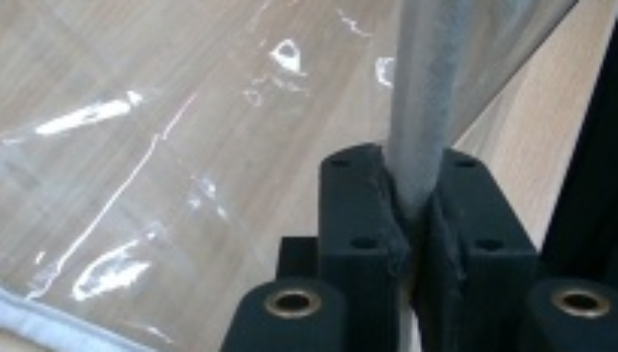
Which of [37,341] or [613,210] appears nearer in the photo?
[37,341]

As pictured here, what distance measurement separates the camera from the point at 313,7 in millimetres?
269

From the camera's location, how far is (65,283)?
0.647ft

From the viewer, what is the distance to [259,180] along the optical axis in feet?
0.724

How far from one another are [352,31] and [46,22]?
4.55 inches

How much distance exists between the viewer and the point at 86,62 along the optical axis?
0.816 feet

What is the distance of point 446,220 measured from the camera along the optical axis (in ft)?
0.307

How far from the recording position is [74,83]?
24.2 centimetres

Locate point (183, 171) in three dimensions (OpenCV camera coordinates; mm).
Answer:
(-41, -1, 222)

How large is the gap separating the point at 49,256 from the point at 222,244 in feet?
0.168

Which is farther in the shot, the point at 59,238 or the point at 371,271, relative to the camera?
the point at 59,238

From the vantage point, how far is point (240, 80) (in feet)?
0.807

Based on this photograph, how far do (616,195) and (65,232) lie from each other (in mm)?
225

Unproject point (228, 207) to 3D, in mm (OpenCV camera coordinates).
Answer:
(-25, 11, 214)

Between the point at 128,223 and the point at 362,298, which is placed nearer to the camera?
the point at 362,298

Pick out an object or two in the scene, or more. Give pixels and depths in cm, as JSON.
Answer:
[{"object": "white edge strip", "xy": [437, 62], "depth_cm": 9.3}]

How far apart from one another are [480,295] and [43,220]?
16.5 centimetres

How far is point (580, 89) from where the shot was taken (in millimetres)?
249
